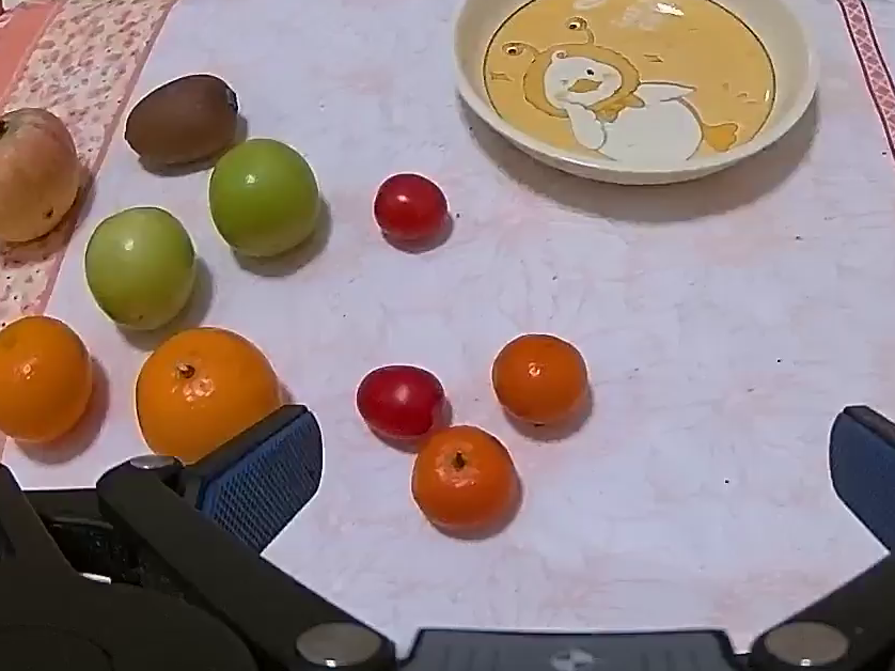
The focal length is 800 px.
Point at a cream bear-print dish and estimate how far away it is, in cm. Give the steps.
Location: (666, 71)
Edge pixels: (458, 56), (811, 56)
Size in the image = 811 - 458 = 353 px
Actual size ≈ 19.1 cm
Distance from the camera = focal length × actual size / size in the image = 800 × 19.1 / 353 = 43.3 cm
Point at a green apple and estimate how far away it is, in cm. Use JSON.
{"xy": [139, 259], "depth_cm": 31.5}
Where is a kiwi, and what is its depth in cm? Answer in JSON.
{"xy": [186, 119], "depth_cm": 38.4}
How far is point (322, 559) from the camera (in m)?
0.282
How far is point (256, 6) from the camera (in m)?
0.486
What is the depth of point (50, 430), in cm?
28.6
